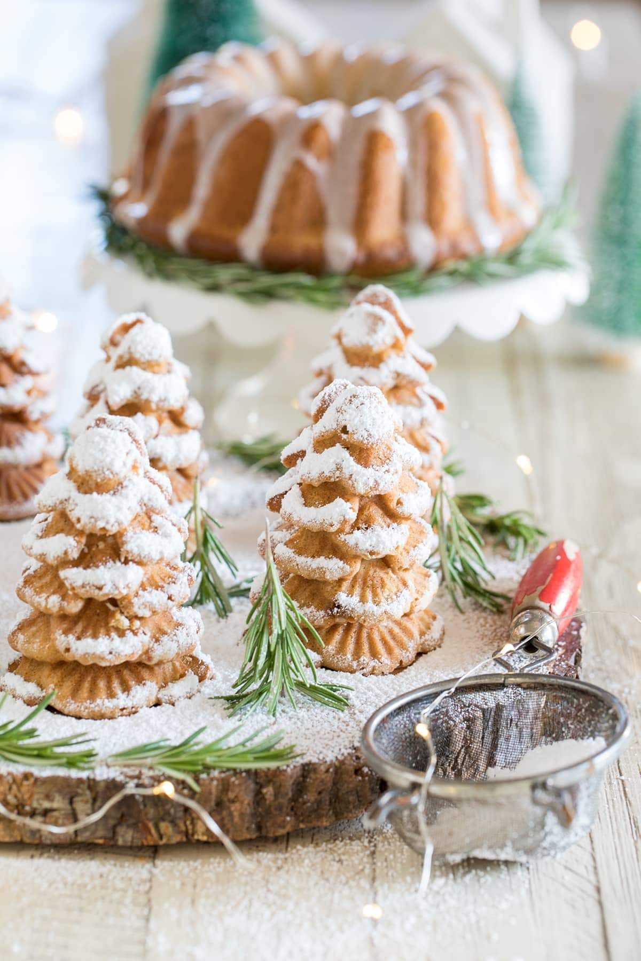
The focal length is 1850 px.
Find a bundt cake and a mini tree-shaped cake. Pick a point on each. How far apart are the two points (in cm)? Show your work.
Bundt cake: pixel (326, 160), depth ≈ 91.6 cm
Mini tree-shaped cake: pixel (356, 533), depth ≈ 68.4 cm
Gap across the image ≈ 17.8 cm
Depth gap = 91.6 - 68.4 = 23.2 cm
Straight-line distance = √(gap across the image² + depth gap²) = √(17.8² + 23.2²) = 29.2 cm
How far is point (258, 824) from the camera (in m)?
0.67
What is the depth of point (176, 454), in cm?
74.9
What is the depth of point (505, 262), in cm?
93.5
